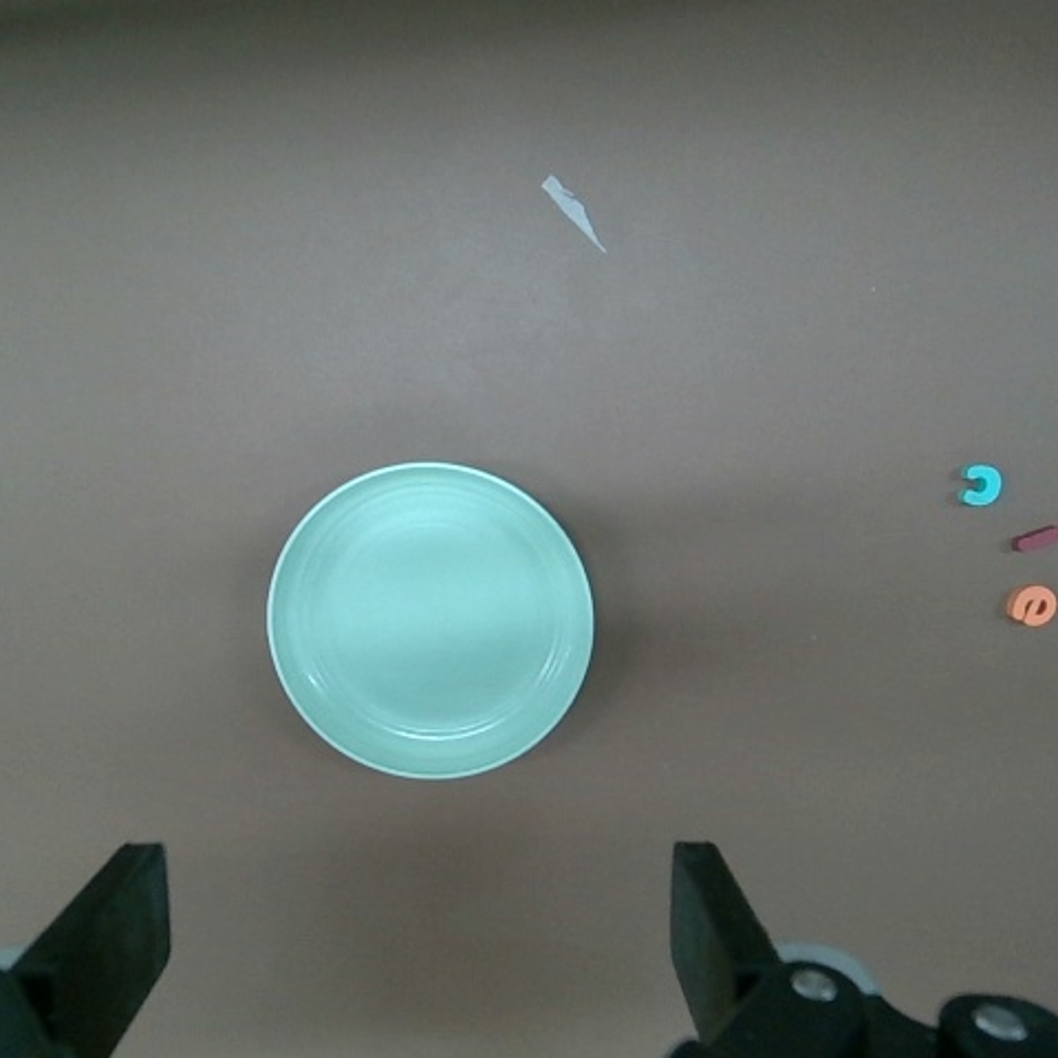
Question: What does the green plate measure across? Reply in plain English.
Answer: My estimate is 19.7 cm.

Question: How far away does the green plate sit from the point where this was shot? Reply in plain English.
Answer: Looks like 53.4 cm.

